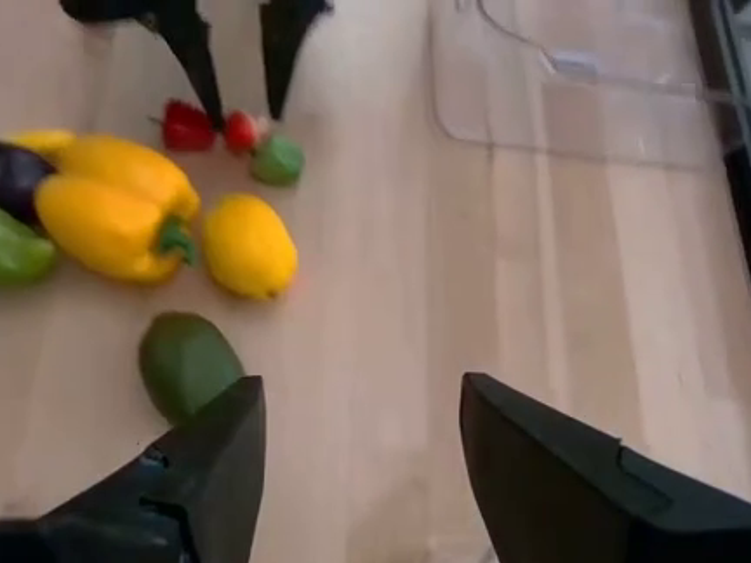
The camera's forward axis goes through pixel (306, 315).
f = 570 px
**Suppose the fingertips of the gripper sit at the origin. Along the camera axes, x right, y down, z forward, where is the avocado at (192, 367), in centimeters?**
(-6.8, 0.9, 18.4)

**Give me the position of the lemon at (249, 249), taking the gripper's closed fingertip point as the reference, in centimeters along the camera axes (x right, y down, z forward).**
(-4.1, -5.6, 21.5)

